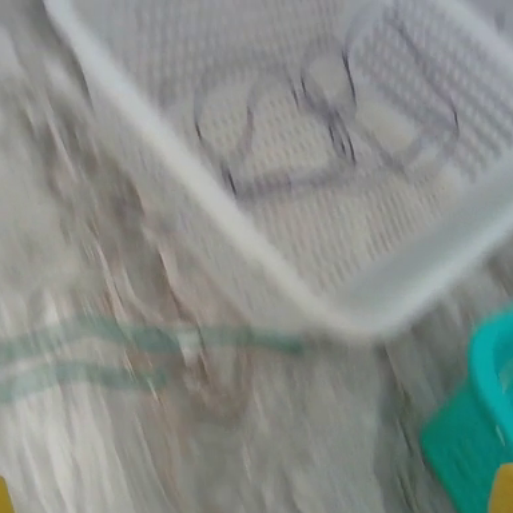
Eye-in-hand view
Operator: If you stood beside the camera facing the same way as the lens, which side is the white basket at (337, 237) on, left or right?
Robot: right
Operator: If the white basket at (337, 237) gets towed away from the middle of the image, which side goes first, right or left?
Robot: right
